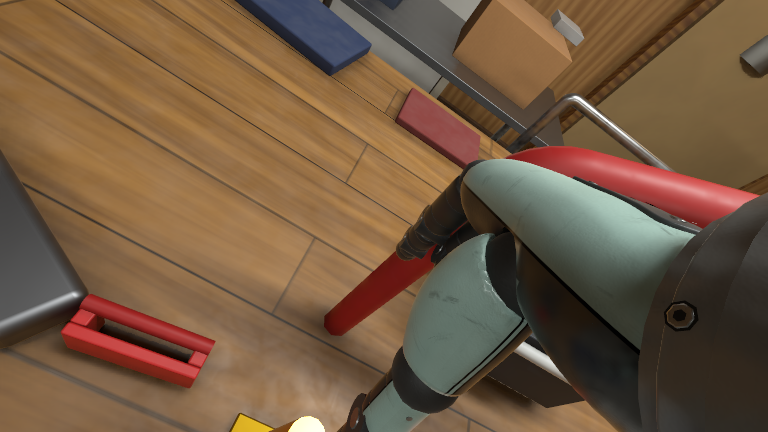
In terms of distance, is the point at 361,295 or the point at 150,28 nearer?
the point at 361,295

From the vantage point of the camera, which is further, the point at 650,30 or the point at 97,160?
the point at 650,30

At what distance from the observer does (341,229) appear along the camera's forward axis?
53.7 cm

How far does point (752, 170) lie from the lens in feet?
7.329

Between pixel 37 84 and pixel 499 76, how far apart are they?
4.303 feet

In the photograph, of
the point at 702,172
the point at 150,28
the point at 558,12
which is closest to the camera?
the point at 150,28

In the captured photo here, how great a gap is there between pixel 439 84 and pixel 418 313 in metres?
2.555

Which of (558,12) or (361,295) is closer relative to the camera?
(361,295)

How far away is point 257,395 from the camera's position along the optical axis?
1.185 ft

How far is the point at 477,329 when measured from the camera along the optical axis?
0.087 metres

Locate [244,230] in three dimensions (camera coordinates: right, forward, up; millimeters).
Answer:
(-181, 455, -19)

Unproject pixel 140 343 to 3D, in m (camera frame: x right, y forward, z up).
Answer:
(-0.234, 0.336, -0.122)

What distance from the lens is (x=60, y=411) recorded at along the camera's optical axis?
28.6 centimetres

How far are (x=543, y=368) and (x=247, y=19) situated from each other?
803 mm

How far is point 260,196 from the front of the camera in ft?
1.627

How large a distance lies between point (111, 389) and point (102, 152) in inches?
10.69

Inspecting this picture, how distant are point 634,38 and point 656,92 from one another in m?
0.351

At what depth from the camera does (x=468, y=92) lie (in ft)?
4.168

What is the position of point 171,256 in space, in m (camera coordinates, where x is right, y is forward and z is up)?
(-0.239, 0.393, -0.045)

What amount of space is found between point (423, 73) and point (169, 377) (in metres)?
2.428

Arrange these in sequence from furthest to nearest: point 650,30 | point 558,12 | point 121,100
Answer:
point 650,30 → point 558,12 → point 121,100

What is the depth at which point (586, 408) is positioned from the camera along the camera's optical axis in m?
0.589

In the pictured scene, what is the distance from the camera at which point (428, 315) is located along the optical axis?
0.311 ft
